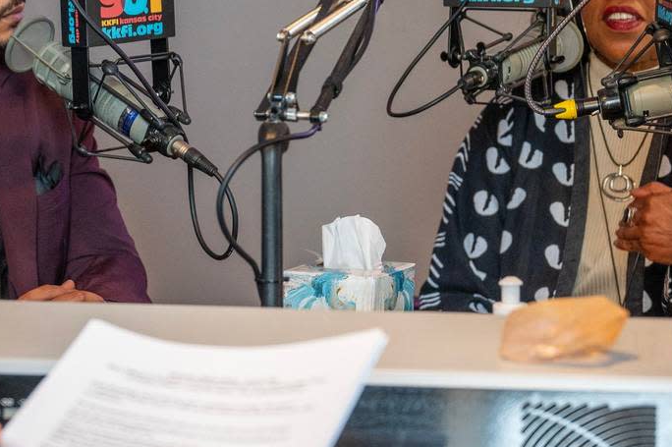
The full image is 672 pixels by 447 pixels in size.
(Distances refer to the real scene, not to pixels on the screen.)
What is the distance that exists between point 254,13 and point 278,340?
242 cm

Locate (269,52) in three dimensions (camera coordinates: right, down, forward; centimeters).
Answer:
(-18, -46, 325)

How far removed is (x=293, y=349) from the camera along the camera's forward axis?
80cm

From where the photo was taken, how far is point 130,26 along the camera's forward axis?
4.72 ft

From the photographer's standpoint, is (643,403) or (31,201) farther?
(31,201)

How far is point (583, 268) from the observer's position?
2.22m

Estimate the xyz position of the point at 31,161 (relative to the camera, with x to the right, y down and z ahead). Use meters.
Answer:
(-0.51, -0.10, 2.02)

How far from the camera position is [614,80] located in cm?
151

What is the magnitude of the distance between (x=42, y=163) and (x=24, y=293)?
27 centimetres

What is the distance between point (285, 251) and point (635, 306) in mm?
1339

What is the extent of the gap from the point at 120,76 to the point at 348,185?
1.77 m

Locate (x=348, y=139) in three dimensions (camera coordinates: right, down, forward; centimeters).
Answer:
(3, -23, 323)

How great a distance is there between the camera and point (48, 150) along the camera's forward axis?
206 cm

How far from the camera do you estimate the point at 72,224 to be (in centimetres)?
209

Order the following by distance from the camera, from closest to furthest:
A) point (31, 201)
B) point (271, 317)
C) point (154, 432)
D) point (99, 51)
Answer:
1. point (154, 432)
2. point (271, 317)
3. point (31, 201)
4. point (99, 51)

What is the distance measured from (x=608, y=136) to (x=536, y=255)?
0.85 ft

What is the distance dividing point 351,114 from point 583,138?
104cm

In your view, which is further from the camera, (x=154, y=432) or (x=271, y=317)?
(x=271, y=317)

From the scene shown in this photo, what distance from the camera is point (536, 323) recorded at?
0.86 m

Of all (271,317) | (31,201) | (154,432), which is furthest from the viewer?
(31,201)

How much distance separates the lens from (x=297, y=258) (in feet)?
10.7

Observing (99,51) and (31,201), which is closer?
(31,201)

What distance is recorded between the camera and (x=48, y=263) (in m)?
2.03
